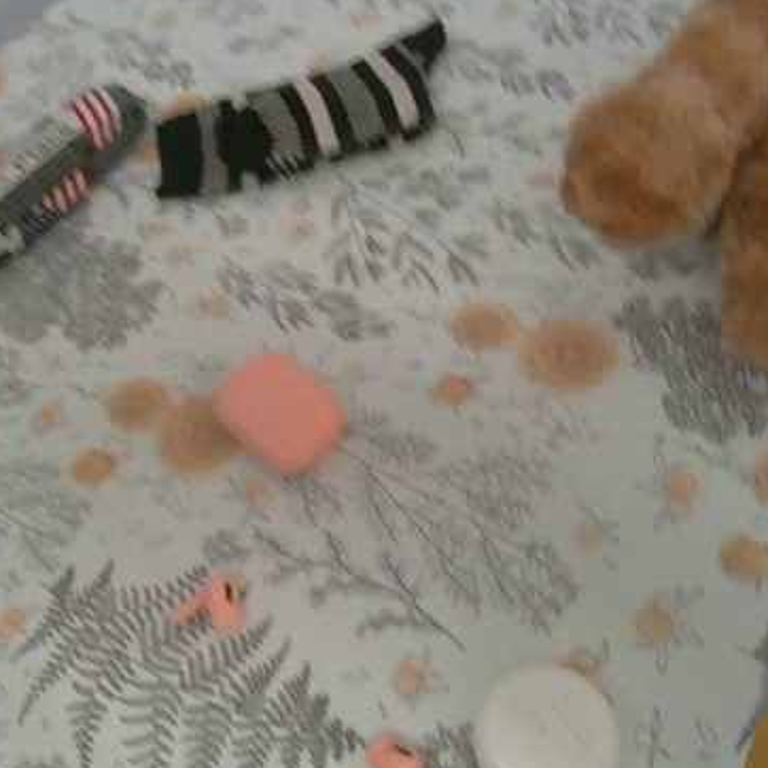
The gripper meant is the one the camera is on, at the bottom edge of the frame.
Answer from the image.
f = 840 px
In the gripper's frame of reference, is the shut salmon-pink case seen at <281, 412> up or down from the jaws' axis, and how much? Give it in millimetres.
76 mm down
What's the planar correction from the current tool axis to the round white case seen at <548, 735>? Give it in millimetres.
78 mm right, 139 mm down
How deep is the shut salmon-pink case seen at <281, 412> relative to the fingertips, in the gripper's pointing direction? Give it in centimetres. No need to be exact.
27 cm
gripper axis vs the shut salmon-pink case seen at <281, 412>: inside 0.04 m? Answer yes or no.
no
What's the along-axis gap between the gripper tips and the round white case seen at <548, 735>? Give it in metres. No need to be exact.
0.14 m
